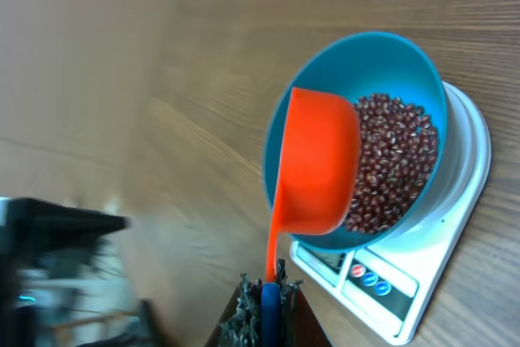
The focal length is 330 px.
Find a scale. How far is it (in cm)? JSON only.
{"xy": [379, 278], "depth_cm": 28.7}
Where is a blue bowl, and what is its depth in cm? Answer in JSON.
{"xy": [373, 61], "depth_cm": 26.8}
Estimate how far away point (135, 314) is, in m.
0.660
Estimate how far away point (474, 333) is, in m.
0.244
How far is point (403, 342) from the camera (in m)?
0.267
